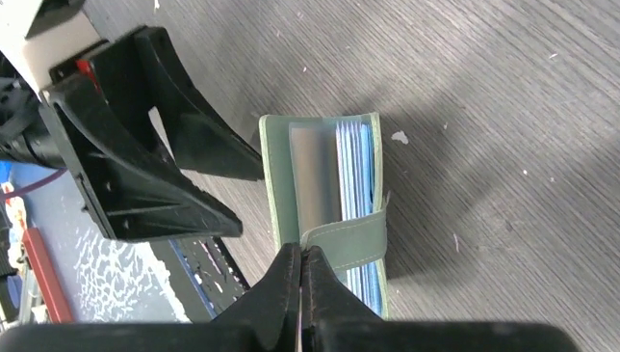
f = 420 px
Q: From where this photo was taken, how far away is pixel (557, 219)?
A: 0.185 metres from the camera.
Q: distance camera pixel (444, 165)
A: Roughly 0.219 metres.
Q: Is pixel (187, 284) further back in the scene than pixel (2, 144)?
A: yes
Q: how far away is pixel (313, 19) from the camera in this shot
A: Its depth is about 0.266 metres.
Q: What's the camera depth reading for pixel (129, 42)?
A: Somewhere near 0.255 metres.
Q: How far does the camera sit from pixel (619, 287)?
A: It's 0.172 metres away.
